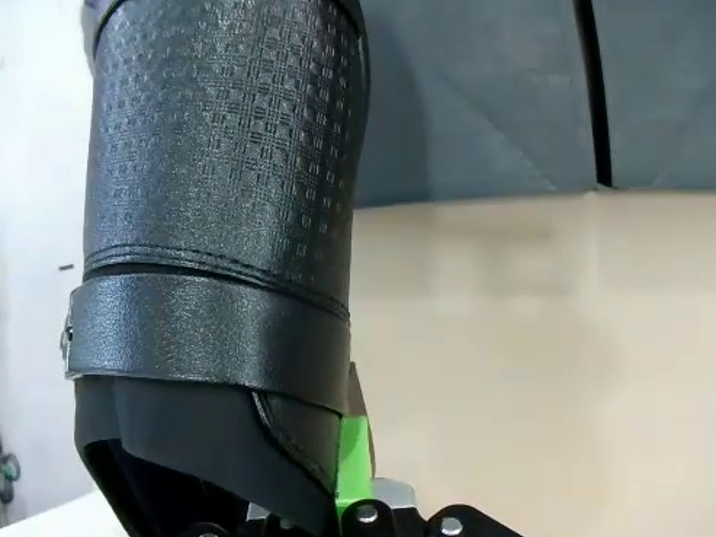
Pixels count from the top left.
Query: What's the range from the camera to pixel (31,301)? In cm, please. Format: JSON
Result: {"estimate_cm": 179.9}
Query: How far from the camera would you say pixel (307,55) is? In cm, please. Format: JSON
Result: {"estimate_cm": 10.7}
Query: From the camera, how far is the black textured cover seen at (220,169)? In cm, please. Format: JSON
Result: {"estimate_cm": 9.7}
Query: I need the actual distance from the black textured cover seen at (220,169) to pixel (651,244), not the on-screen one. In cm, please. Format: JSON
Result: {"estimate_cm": 34.8}
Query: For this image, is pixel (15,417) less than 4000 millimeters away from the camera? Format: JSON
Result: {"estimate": true}
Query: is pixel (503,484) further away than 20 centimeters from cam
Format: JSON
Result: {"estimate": true}
